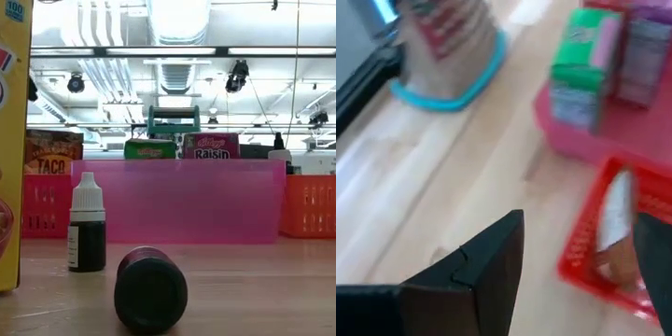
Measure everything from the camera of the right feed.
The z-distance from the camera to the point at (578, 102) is 23.3 centimeters.
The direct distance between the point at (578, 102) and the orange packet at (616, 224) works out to 10.0 centimeters.
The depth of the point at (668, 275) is 7.4 centimeters.
